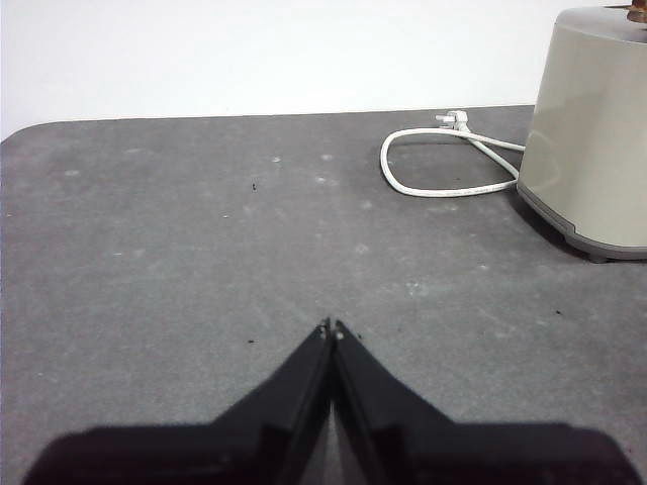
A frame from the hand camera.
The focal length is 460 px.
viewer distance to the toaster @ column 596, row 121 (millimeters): 343
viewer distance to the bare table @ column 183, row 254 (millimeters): 395
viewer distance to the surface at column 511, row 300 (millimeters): 344
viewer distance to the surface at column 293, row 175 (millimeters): 541
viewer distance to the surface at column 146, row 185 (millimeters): 512
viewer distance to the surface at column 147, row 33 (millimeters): 667
